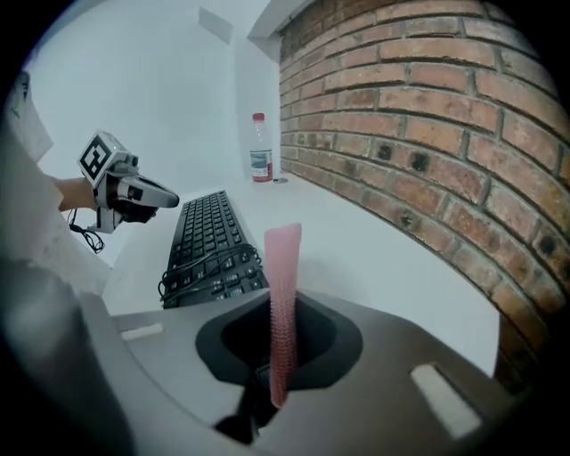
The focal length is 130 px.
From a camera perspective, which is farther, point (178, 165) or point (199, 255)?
point (178, 165)

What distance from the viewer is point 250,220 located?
0.291m

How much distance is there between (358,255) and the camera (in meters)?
0.204

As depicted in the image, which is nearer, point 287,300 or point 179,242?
point 287,300

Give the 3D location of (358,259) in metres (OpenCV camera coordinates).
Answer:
(0.116, 0.059, 0.196)

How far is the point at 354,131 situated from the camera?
27.7cm

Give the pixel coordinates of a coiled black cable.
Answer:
[209, 272]

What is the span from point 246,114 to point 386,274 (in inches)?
28.85

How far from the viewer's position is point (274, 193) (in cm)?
40.9

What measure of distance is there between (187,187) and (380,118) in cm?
80.8

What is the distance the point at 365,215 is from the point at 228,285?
12.70 inches

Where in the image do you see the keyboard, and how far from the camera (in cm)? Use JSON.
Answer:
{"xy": [209, 236], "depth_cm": 20.3}

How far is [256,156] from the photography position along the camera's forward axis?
0.349 m

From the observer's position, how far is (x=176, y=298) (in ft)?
0.388

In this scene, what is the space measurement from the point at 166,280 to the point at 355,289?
0.251 meters

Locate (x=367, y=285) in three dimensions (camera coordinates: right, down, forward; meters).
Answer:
(0.112, 0.086, 0.158)

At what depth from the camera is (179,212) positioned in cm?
33.4

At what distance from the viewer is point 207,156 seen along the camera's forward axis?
1.790 ft

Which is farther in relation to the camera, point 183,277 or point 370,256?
point 370,256
